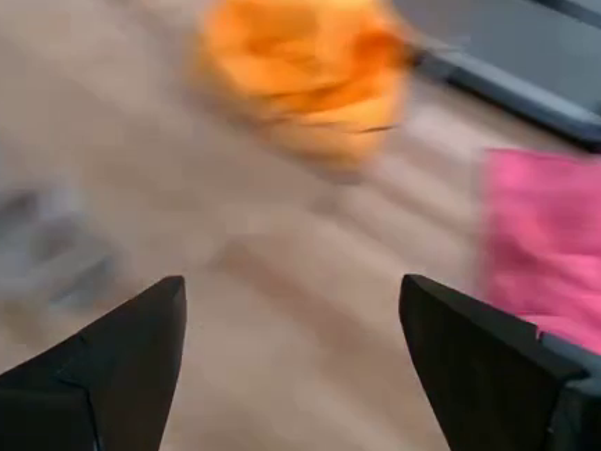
Input: Compute the depth of pixel (129, 439) in camera coordinates. In inches, please. Number only.
Output: 2.7
Input: Distance of pixel (575, 201) from the lens (inches)? Number only.
Output: 14.9
Input: Ranking pixel (113, 400) and pixel (265, 158) by distance from the camera, which comes out farther?
Output: pixel (265, 158)
Input: is pixel (276, 117) further away than 22 in from cam
Output: no
Input: I'd like the distance from the camera to pixel (318, 225). In inches, please. Number only.
Output: 15.7
